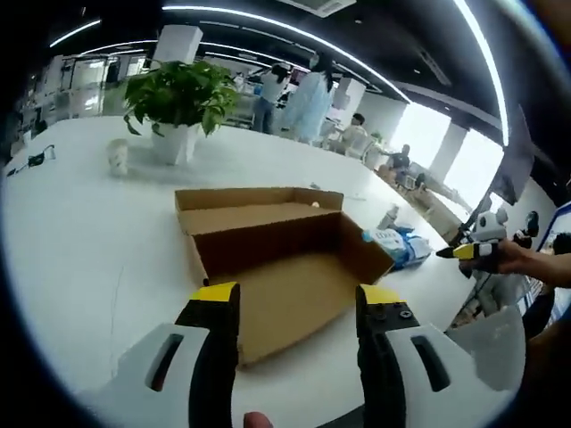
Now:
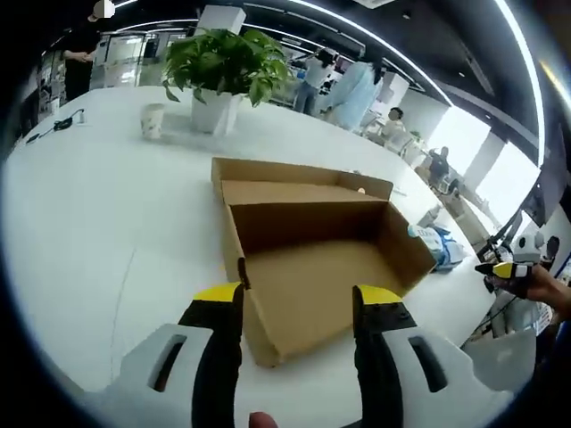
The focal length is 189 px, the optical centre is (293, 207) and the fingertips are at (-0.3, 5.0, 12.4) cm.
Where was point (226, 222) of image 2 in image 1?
[191, 251]
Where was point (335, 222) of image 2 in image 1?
[294, 238]
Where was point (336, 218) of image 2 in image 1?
[294, 235]
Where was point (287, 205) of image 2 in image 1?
[243, 230]
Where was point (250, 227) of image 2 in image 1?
[212, 255]
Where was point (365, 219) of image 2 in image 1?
[322, 232]
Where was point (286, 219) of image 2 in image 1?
[244, 242]
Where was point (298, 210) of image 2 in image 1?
[254, 233]
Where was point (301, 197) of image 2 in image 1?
[258, 219]
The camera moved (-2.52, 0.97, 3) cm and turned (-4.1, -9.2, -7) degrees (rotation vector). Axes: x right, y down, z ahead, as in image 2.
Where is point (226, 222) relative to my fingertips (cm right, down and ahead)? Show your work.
Match in image 1: (191, 251)
Lens distortion: too large to triangulate
Depth by eye ~ 18.0 cm
Right of the camera ~ -6.7 cm
Down from the camera ~ 1.5 cm
From the fingertips = (right, down, depth) - fingertips = (-6.7, 1.5, 18.0) - (-0.3, 5.0, 12.4) = (-6.4, -3.5, 5.6) cm
Between the fingers? no
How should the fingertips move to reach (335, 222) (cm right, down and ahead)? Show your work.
Match in image 1: (294, 238)
Lens distortion: too large to triangulate
Depth by eye ~ 29.7 cm
Right of the camera ~ 6.8 cm
Down from the camera ~ 2.5 cm
From the fingertips = (right, down, depth) - fingertips = (6.8, 2.5, 29.7) - (-0.3, 5.0, 12.4) = (7.1, -2.5, 17.3) cm
Between the fingers? no
